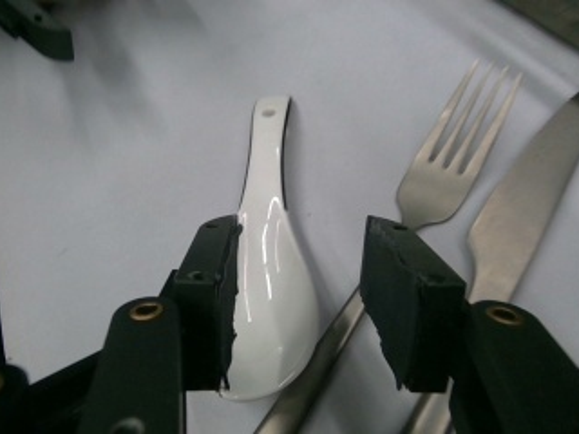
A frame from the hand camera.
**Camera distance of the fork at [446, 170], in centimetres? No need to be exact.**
16 centimetres.

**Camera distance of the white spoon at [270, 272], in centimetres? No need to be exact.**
14 centimetres.

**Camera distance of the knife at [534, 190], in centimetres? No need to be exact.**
15 centimetres.

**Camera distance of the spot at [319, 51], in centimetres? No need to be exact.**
20 centimetres.

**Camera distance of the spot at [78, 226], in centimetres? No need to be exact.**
17 centimetres.

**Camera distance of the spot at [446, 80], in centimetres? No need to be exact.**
18 centimetres.

